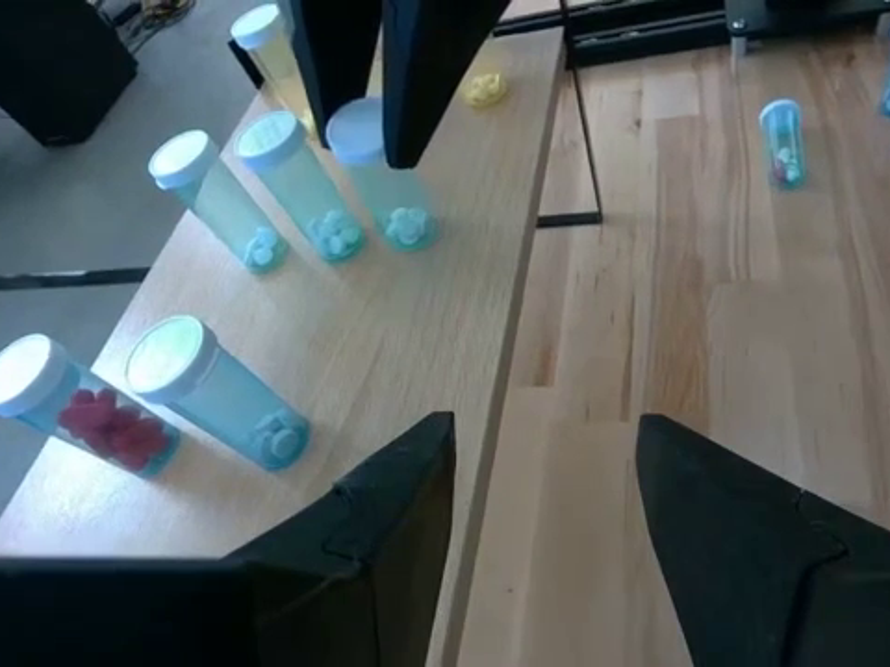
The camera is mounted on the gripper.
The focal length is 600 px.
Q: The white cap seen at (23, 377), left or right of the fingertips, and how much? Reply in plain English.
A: The lateral offset of the white cap seen at (23, 377) from the gripper fingertips is 157 millimeters left.
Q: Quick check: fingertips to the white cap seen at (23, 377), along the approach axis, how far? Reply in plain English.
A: The gripper's remaining advance to be level with the white cap seen at (23, 377) is 70 millimeters.
